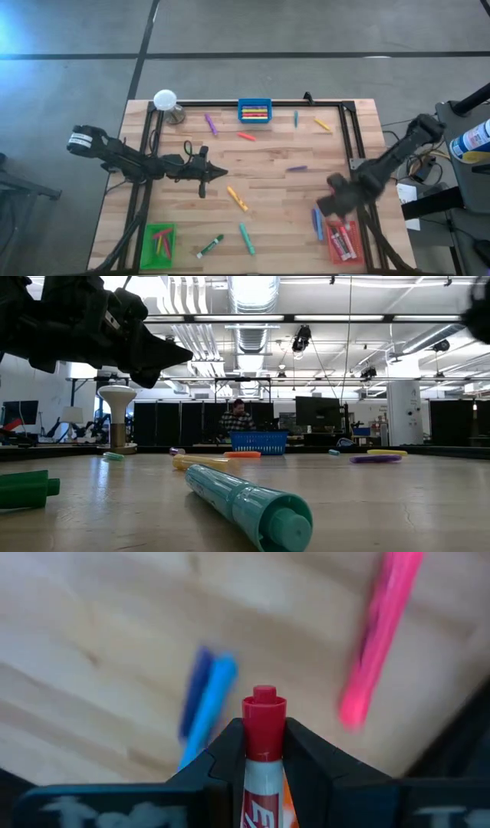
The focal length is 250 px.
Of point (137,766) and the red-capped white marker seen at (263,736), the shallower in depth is the red-capped white marker seen at (263,736).
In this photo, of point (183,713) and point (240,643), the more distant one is point (183,713).
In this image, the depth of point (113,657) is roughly 21.1 centimetres.
